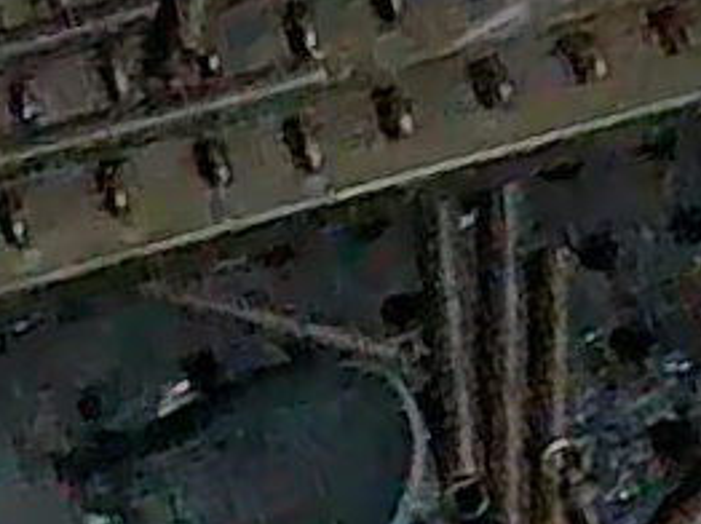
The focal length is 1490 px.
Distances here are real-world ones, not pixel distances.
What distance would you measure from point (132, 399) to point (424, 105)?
189 mm

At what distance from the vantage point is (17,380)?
0.667 metres

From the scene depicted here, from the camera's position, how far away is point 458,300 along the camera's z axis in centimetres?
71.3

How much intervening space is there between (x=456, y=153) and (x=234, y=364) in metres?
0.141

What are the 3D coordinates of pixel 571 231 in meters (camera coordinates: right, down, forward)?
(0.106, -0.015, 0.717)

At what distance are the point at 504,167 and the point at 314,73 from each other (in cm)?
10.3

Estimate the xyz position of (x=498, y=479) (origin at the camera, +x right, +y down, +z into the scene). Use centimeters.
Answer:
(6.8, 10.0, 68.7)

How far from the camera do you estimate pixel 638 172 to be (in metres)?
0.710

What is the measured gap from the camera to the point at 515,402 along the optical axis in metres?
0.700

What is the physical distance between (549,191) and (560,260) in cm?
3.4

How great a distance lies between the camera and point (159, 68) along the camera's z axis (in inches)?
26.32

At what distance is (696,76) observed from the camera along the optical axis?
69.0 centimetres

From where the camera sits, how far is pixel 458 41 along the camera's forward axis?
0.688 meters

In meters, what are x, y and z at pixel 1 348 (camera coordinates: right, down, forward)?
(-0.155, 0.039, 0.662)

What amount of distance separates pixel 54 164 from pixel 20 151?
1.7cm

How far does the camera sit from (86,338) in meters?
0.671

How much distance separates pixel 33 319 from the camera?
2.174ft

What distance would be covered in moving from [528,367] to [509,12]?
0.167 m
